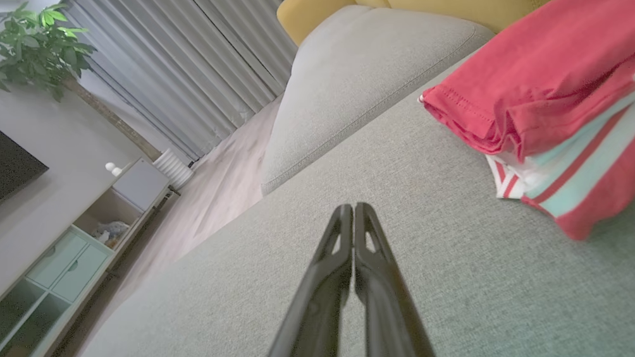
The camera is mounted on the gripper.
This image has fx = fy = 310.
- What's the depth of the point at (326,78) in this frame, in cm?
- 79.4cm
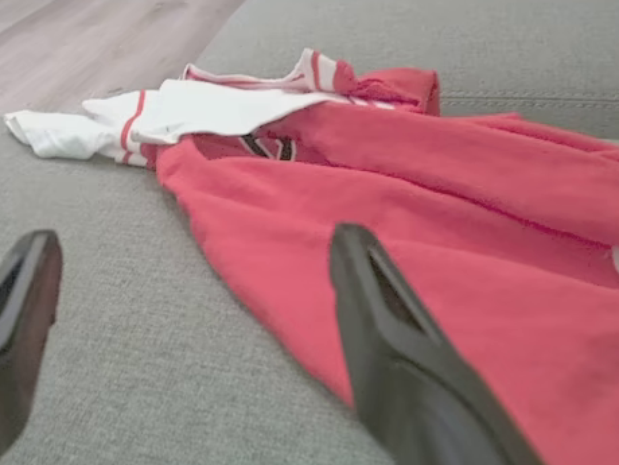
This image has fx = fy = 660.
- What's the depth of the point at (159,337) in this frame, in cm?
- 23.2cm
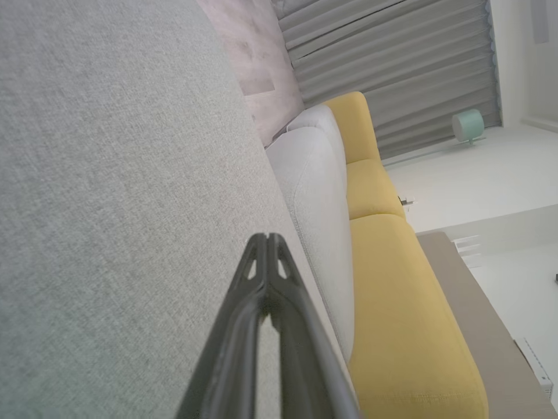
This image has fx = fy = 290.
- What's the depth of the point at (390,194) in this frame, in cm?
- 194.6cm
